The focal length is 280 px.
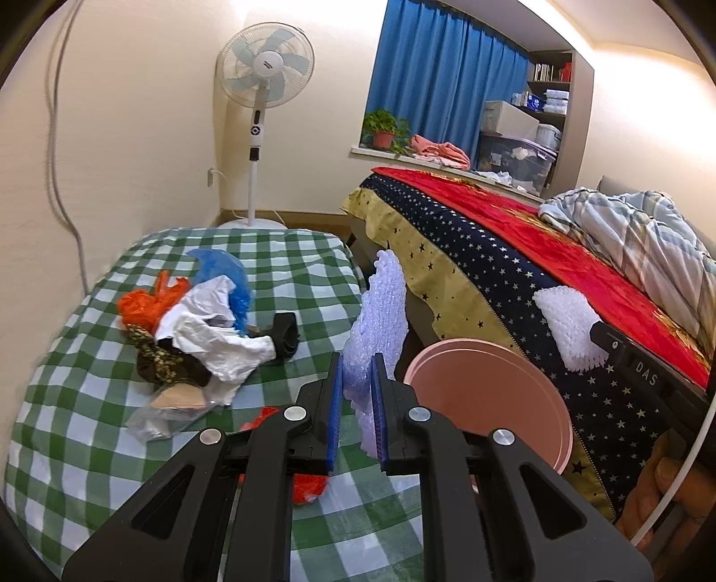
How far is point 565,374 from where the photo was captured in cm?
29.8

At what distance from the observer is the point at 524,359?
361 mm

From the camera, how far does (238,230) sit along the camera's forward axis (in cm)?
54.3

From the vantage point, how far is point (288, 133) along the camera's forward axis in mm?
1298

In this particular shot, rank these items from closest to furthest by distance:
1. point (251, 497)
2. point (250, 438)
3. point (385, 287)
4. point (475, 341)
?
point (251, 497)
point (250, 438)
point (385, 287)
point (475, 341)

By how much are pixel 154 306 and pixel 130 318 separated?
36 mm

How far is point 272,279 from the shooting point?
1.398ft

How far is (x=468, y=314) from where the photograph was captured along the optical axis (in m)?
0.500

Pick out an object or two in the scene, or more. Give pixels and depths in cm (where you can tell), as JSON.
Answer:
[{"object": "standing fan", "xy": [264, 85], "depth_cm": 91.7}, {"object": "red wrapper", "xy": [304, 484], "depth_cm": 16.1}, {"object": "pale purple foam net", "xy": [381, 323]}, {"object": "green checked table", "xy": [81, 425]}, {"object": "bin", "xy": [488, 403], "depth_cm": 39.5}]

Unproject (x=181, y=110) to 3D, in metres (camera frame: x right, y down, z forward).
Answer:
(-0.549, -0.564, 0.581)

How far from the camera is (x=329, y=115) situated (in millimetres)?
1305

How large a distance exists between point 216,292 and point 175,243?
33.5 centimetres

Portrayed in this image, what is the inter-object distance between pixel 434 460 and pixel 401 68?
8.267 ft

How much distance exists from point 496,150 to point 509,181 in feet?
1.236

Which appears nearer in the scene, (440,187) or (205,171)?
(440,187)

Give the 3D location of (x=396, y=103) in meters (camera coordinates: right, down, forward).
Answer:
(0.317, -1.556, 1.871)

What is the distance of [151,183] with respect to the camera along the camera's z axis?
515 mm

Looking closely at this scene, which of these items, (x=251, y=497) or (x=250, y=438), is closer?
(x=251, y=497)
